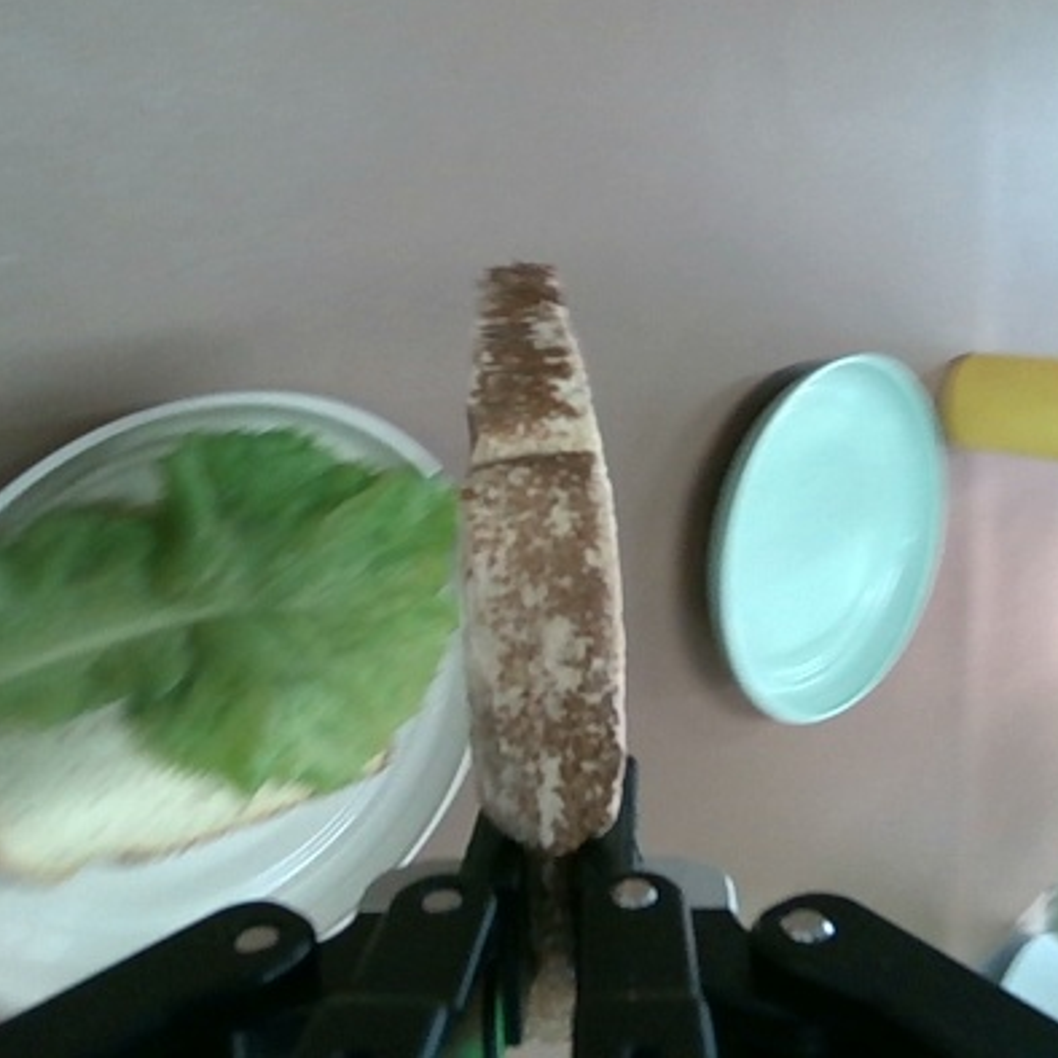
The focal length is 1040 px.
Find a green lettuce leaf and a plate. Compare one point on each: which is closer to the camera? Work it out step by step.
Green lettuce leaf: pixel (261, 616), depth ~ 32.8 cm
Plate: pixel (828, 533), depth ~ 59.1 cm
Comparison: 32.8 < 59.1
Closer to the camera: green lettuce leaf
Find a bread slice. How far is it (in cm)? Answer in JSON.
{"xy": [52, 801], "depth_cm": 30.2}
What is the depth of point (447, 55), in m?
0.386
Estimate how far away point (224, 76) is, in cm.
32.8
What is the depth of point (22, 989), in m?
0.298
